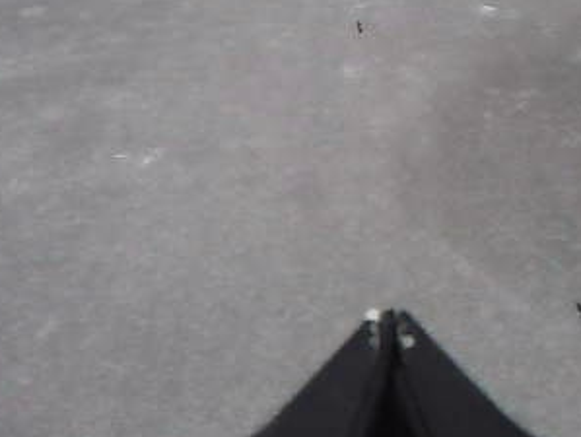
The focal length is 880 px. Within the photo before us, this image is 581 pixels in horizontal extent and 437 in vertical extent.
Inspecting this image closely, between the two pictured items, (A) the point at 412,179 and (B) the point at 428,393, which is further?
(A) the point at 412,179

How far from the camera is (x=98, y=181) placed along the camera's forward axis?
404 mm

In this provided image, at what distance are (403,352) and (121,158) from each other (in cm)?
31.9

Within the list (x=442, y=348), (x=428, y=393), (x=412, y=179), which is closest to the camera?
(x=428, y=393)

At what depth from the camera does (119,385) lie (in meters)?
0.301

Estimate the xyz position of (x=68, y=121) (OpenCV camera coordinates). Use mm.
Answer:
(-109, -49, 452)

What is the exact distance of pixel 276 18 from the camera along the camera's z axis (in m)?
0.529

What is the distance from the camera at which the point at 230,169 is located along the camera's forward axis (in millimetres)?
398

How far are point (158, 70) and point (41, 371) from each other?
222 mm

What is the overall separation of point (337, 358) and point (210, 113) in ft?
1.111

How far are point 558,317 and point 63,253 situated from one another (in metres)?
0.194

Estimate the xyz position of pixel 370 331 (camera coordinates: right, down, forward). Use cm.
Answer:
(1.1, 1.6, 12.2)

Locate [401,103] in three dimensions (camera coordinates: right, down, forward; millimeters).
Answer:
(54, -56, 427)

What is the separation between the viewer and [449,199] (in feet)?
1.178

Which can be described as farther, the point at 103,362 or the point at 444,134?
the point at 444,134

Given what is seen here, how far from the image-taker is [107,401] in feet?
0.972

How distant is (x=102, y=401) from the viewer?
297mm

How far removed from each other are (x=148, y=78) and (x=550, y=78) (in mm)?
213

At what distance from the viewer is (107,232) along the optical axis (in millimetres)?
371

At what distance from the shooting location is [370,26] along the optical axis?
50.6 cm

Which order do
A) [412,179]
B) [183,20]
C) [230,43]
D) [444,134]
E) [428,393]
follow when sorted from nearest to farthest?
[428,393], [412,179], [444,134], [230,43], [183,20]

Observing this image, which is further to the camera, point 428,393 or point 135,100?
point 135,100

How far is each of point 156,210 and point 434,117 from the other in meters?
0.136
